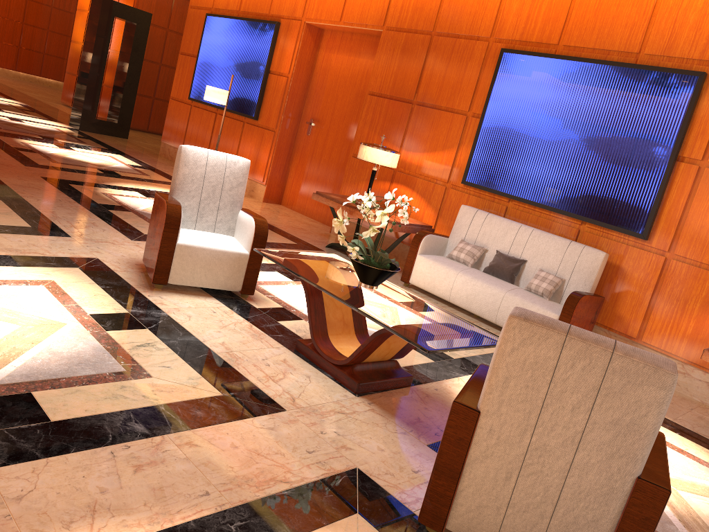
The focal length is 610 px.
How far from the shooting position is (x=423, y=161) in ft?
23.1

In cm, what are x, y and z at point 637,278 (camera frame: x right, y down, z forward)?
(248, 33, 538)

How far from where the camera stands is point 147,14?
1190cm

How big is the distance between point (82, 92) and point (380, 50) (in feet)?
22.4

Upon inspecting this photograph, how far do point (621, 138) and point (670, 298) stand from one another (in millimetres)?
1455

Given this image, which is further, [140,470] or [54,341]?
[54,341]

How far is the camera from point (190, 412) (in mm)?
2751

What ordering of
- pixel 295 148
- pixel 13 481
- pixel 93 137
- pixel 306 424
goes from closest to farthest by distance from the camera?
1. pixel 13 481
2. pixel 306 424
3. pixel 295 148
4. pixel 93 137

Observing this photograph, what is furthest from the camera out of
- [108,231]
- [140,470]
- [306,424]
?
[108,231]

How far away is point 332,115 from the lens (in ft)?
28.4

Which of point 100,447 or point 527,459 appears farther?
point 100,447

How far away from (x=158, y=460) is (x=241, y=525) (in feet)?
1.48

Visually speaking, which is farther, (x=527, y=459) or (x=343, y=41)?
(x=343, y=41)

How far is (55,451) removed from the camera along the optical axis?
2238 millimetres

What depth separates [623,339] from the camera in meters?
5.48

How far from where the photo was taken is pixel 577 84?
5.78m

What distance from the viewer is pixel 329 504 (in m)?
2.36

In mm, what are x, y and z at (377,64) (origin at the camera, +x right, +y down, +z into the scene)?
(288, -2200, 7613)

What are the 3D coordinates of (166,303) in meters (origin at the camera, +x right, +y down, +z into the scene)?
(-1.23, 0.40, 4.00)

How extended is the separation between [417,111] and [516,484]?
5.52m

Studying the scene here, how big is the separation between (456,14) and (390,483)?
5.61 m

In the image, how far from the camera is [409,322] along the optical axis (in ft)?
10.7

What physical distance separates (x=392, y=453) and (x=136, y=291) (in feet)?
6.96
